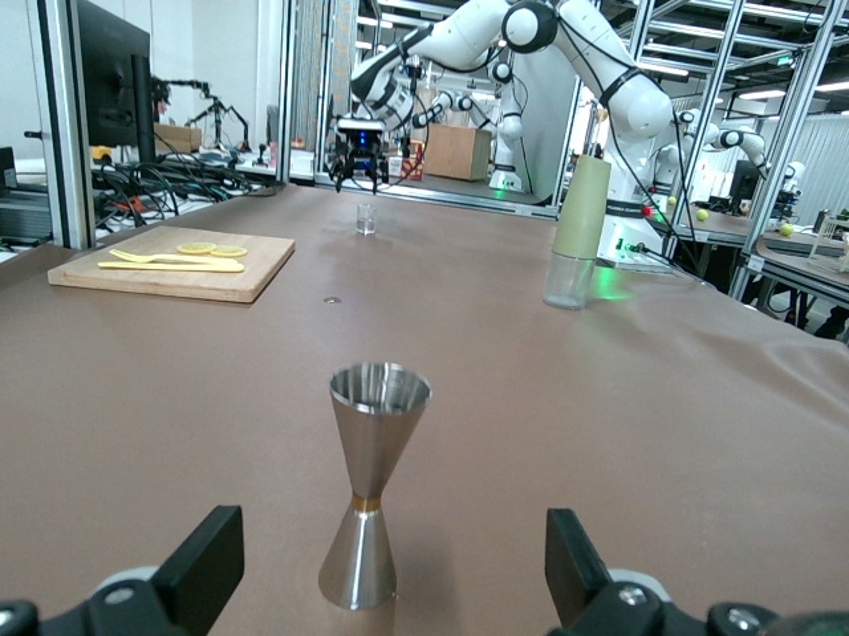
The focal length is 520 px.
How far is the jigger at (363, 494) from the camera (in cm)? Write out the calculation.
Physical span ≈ 12.4 cm
Edge pixels: (345, 608), (384, 362)
Span in the image = √((384 − 345)² + (608 − 362)²) = 249 px
Depth = focal length × physical span / span in the image = 520 × 12.4 / 249 = 25.9 cm
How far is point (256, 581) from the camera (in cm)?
26.1
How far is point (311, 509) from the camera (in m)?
0.315
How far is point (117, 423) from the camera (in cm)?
37.1
